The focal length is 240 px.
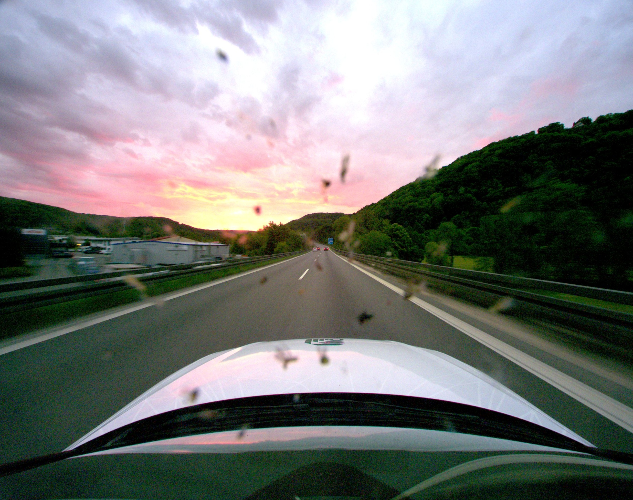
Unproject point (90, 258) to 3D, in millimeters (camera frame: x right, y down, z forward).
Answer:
(-44497, 1887, 45753)

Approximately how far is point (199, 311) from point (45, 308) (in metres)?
3.14

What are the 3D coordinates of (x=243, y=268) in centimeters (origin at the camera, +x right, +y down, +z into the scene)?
(-565, 145, 1736)

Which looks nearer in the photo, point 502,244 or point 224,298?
point 224,298

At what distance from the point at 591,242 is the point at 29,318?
217 ft

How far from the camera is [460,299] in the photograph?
7323 mm

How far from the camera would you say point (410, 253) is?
2563 inches

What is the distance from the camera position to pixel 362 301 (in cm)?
691

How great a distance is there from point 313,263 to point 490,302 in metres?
18.6

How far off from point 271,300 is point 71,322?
4.45 m

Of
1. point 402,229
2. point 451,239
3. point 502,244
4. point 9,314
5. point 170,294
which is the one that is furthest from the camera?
point 402,229

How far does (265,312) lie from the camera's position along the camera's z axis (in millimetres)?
5917

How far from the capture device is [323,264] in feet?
74.5

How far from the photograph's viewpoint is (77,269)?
41.1 metres

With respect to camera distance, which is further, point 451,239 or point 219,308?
point 451,239

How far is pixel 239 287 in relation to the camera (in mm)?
9885

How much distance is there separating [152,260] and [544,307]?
54.6m

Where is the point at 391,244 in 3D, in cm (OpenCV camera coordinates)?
(1933, -116, 6478)

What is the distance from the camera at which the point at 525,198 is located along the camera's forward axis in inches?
1867

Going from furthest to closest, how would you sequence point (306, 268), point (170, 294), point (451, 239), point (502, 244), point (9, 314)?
point (451, 239)
point (502, 244)
point (306, 268)
point (170, 294)
point (9, 314)

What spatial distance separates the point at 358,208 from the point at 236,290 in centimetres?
7200

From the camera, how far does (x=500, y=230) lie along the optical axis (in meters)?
45.6

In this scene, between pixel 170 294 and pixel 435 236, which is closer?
pixel 170 294
